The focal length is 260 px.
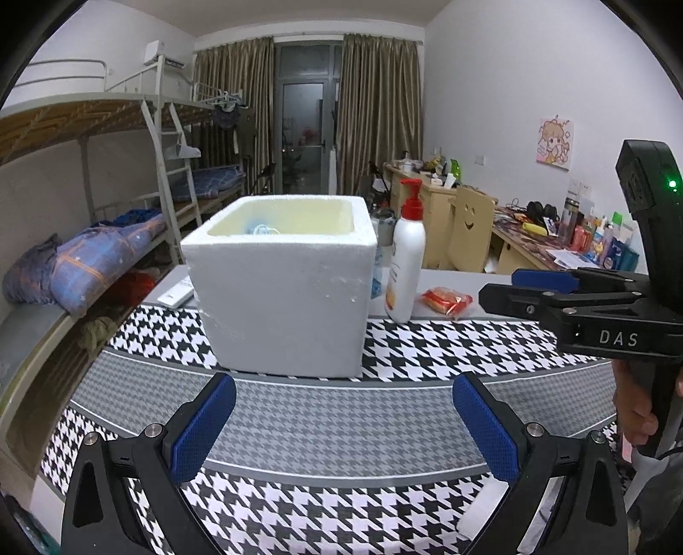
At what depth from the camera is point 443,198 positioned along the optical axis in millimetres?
1623

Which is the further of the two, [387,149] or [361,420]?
[387,149]

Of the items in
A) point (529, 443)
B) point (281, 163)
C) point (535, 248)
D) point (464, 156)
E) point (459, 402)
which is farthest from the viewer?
point (281, 163)

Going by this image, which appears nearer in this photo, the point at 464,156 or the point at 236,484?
the point at 236,484

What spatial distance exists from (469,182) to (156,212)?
2608mm

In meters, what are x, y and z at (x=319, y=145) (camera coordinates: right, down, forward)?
(-0.357, -2.186, 3.343)

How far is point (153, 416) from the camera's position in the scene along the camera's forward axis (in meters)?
0.212

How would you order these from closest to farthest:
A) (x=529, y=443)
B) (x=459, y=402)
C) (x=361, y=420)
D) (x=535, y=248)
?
(x=529, y=443) → (x=459, y=402) → (x=361, y=420) → (x=535, y=248)

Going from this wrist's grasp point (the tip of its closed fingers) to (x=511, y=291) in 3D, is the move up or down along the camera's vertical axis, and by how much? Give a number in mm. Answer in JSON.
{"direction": "up", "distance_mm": 38}

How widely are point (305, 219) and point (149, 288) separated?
1648 mm

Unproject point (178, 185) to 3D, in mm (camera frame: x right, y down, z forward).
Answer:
(-2048, -1376, 2571)

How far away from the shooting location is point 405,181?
279 millimetres

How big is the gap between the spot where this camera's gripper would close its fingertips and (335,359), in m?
0.141

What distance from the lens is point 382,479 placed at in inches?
7.40

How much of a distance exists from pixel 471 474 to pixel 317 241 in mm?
252

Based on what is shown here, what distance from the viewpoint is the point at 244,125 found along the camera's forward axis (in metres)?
2.644

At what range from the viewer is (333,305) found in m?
0.229

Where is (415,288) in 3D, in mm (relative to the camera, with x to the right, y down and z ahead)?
(97, -11, 349)

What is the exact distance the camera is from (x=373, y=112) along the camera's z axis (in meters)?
2.939

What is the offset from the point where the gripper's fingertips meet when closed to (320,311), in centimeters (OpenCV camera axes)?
(-2.0, -2.3, 10.2)

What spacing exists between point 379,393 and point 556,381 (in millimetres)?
262

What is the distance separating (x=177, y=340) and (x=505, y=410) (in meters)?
0.381

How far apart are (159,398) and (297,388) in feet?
0.553

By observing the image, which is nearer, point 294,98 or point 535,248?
point 535,248

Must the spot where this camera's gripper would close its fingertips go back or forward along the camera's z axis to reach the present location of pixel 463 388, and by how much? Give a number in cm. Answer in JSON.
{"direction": "back", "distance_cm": 3.4}

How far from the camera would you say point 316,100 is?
2.958m

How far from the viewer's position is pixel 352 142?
10.327 ft
